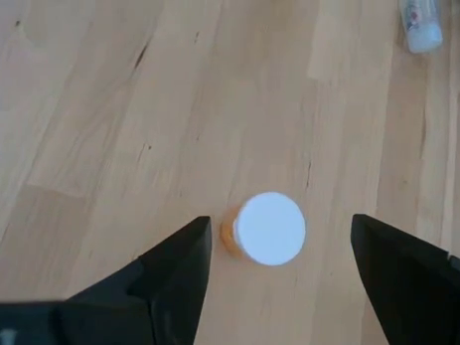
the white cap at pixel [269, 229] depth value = 20cm
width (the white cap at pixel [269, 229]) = 5cm
